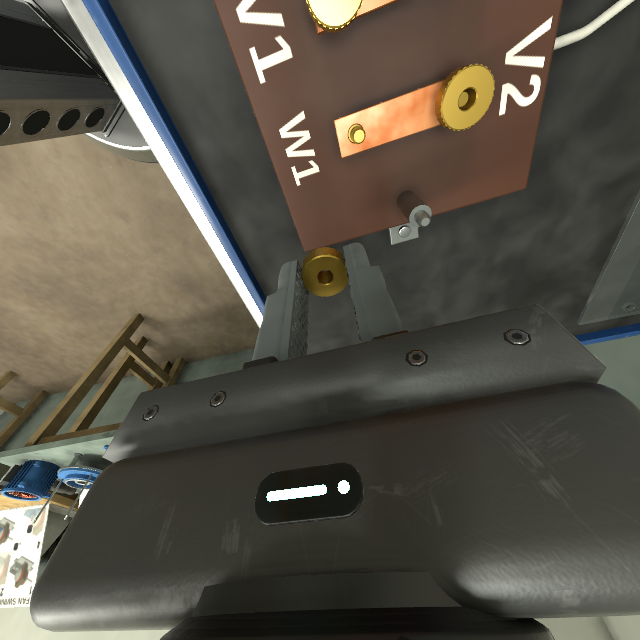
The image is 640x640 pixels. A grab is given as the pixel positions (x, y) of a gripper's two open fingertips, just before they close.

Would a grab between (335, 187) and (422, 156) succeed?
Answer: No

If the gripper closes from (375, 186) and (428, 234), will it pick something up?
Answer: Yes

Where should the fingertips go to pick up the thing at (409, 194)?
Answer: [[384, 185], [434, 222]]

